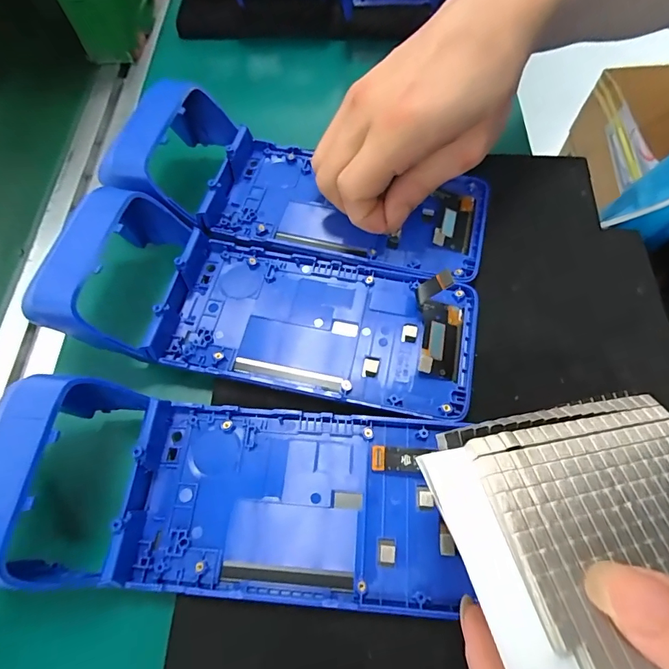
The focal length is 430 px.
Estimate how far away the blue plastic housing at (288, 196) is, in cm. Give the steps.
Opposite edges: (116, 137), (480, 257)
Real size ≈ 23.5 cm
Size in pixels = √((480 − 116)² + (257 − 137)²) = 383 px
Distance from the camera = focal length × real size / size in pixels = 430 × 23.5 / 383 = 26.4 cm
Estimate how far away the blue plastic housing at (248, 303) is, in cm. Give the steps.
Opposite edges: (48, 251), (472, 371)
Real size ≈ 22.6 cm
Size in pixels = √((472 − 48)² + (371 − 251)²) = 441 px
Distance from the camera = focal length × real size / size in pixels = 430 × 22.6 / 441 = 22.0 cm
